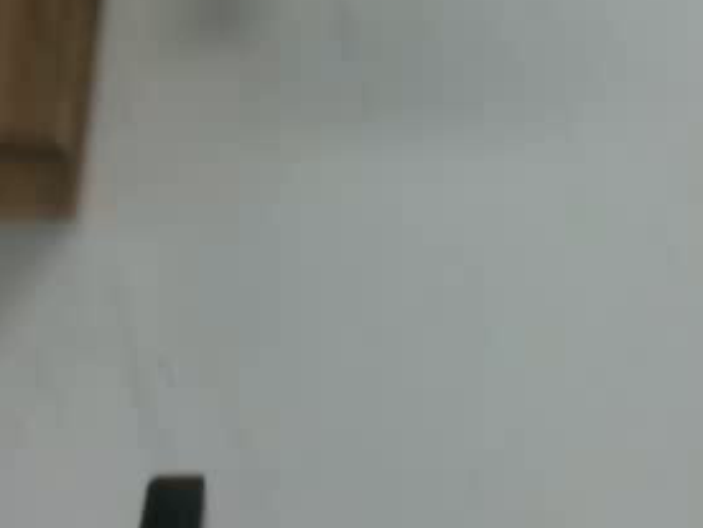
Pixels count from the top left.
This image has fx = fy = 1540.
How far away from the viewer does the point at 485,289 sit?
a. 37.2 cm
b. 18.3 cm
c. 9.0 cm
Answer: a. 37.2 cm
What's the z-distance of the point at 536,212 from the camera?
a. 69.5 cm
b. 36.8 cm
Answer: b. 36.8 cm
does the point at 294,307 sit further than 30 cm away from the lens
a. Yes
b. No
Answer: a. Yes
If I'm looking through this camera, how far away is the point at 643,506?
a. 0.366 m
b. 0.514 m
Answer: a. 0.366 m
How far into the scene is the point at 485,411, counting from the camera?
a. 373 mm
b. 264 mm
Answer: a. 373 mm
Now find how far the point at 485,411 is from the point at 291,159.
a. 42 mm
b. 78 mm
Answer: b. 78 mm
